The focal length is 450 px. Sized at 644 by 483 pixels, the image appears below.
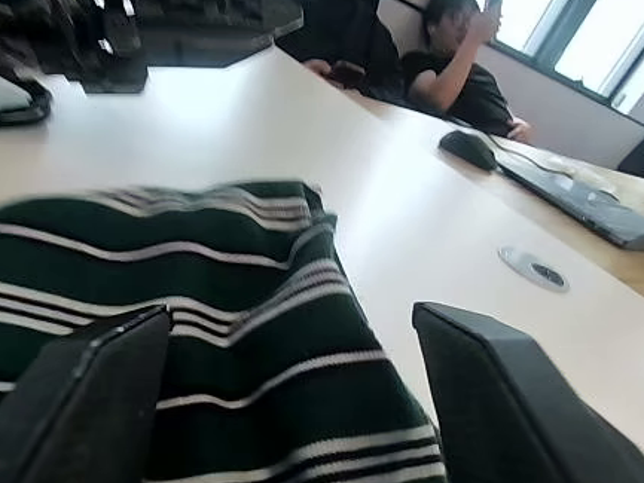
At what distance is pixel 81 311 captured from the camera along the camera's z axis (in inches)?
4.43

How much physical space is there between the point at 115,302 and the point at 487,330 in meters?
0.101

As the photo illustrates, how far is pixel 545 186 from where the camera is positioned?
69.8 centimetres

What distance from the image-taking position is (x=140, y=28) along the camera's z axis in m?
0.217

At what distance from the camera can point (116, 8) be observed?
211mm

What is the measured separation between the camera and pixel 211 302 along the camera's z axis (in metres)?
0.128

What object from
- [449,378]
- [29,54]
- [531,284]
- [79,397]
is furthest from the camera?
[531,284]

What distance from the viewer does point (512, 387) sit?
0.210ft

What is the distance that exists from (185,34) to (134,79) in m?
0.033

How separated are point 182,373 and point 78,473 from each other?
5.1cm

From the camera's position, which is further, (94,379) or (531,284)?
(531,284)

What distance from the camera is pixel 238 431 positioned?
0.319 ft

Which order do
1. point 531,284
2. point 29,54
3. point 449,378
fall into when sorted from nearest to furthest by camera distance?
point 449,378
point 29,54
point 531,284

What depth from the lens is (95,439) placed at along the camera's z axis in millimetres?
61

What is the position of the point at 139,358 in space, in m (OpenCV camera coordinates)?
(-0.034, 0.021, 0.078)

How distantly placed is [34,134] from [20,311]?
0.617 feet

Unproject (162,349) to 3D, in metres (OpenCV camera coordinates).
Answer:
(-0.032, 0.021, 0.085)

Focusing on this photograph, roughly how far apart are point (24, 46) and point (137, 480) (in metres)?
0.215

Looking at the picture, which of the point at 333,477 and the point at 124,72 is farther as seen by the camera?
the point at 124,72

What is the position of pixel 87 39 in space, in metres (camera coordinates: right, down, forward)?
(-0.108, -0.092, 0.215)

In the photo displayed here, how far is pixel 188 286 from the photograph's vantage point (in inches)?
5.10

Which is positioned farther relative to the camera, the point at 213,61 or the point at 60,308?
the point at 213,61
